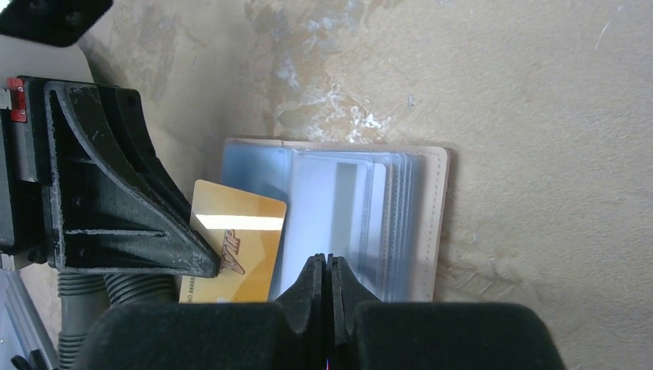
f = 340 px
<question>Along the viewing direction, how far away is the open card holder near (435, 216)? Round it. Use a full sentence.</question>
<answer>The z-distance from the camera to the open card holder near (435, 216) is 0.15m.</answer>
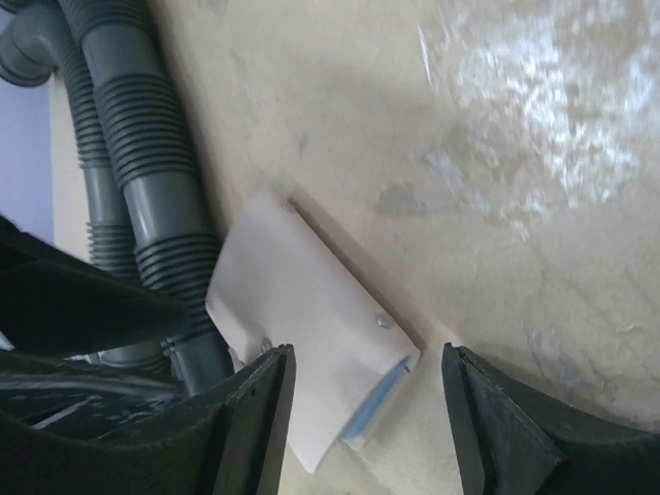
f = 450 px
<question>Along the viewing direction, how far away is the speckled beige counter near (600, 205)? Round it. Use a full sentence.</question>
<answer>The z-distance from the camera to the speckled beige counter near (600, 205) is 0.11m.</answer>
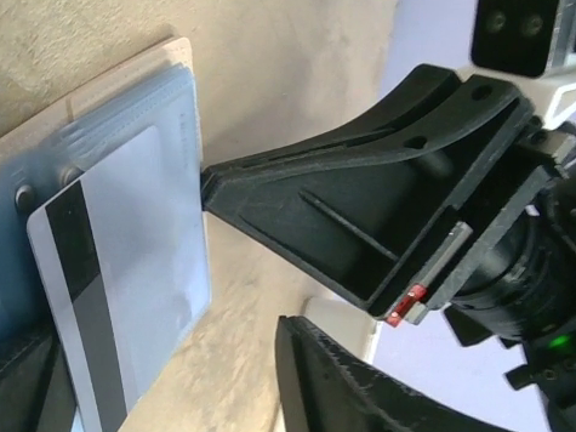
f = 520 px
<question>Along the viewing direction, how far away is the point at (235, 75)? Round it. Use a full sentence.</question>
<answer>The z-distance from the camera to the point at (235, 75) is 0.23m.</answer>
